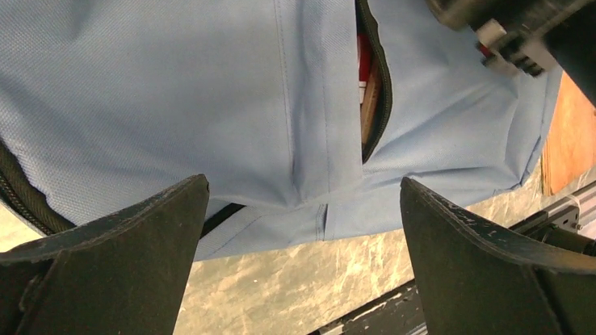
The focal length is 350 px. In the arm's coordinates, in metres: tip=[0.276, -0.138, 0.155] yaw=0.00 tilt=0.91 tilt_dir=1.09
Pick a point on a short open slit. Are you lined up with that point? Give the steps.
Short open slit: at (374, 101)
Where the gripper would land if lowered straight down: (230, 153)
Gap right in the picture ≈ 0.082 m
Gap up in the picture ≈ 0.037 m
Picture right, in the arm's axes = (cos(yaw), sin(yaw)) = (cos(0.00), sin(0.00)) = (1.000, 0.000)
Picture up, in the arm's axes = (-sin(yaw), cos(yaw)) = (0.000, 1.000)
Move = gap right × picture right + gap up × picture up = 0.082 × (1.000, 0.000) + 0.037 × (0.000, 1.000) = (0.082, 0.037) m
New position = tip + move = (0.276, -0.138) + (0.082, 0.037) = (0.358, -0.101) m
Distance to move = √(0.082² + 0.037²) = 0.090 m
Lined up (within 0.02 m)? 0.090 ≥ 0.02, so no
